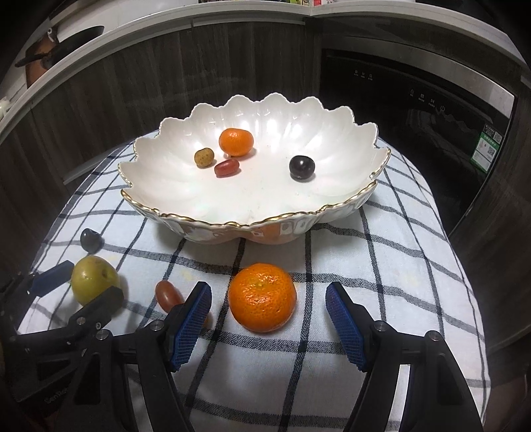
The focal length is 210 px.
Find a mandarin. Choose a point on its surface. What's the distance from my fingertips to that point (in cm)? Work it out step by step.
Where the fingertips would meet: at (269, 285), depth ~ 12.9 cm
Mandarin: at (262, 297), depth ~ 11.4 cm
Forward = object depth - fingertip depth = 11.4 - 12.9 = -1.5 cm
Right of the fingertips ~ -0.4 cm
Down from the fingertips ~ 0.3 cm
Total distance = sqrt(forward**2 + right**2 + down**2) = sqrt((-1.5)**2 + (-0.4)**2 + 0.3**2) = 1.6 cm
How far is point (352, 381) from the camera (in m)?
0.098
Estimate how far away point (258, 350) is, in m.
0.120
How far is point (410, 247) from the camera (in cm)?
16.1
